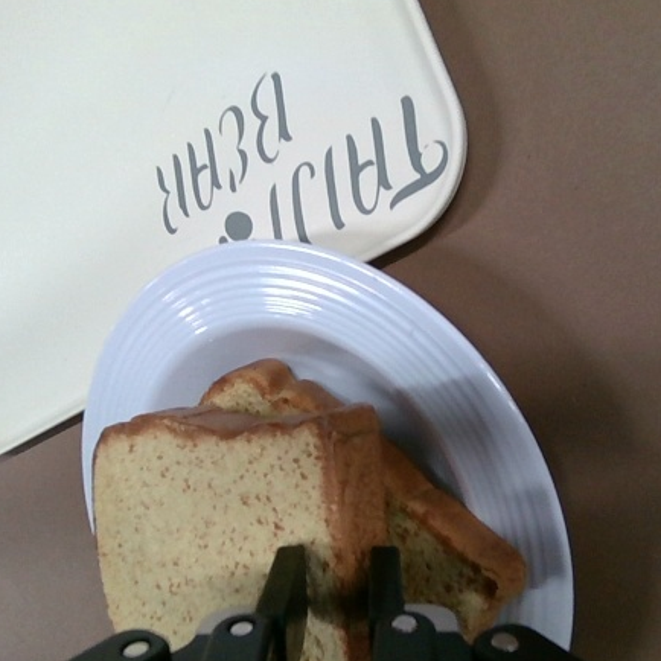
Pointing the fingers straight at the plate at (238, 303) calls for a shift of 3.9 centimeters left and 7.5 centimeters up.
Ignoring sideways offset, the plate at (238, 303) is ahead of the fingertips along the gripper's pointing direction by 6.2 centimeters.
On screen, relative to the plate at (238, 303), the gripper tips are lower.
